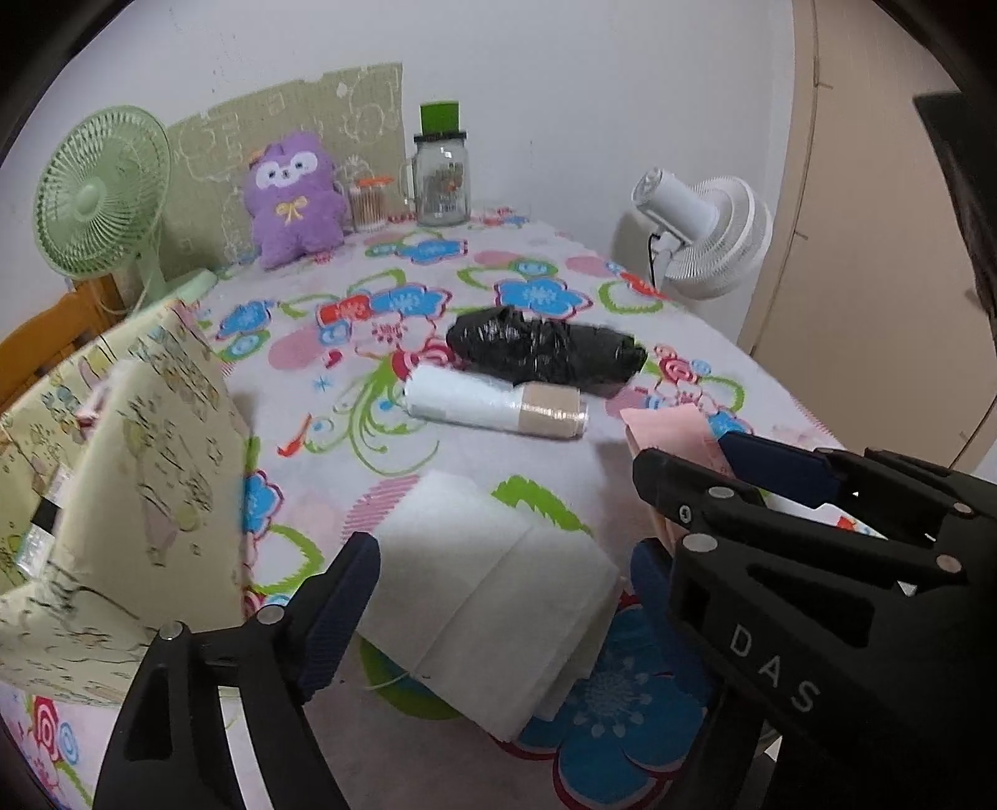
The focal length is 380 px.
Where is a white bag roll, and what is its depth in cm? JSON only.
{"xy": [493, 409], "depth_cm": 18.9}
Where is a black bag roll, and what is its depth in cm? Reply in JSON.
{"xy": [543, 352], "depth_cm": 20.9}
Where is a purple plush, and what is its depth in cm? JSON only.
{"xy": [296, 194], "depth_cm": 37.4}
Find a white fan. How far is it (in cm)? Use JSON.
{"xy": [705, 237], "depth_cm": 58.3}
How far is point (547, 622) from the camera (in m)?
0.115
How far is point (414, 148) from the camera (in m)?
0.486
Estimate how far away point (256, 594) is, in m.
0.130
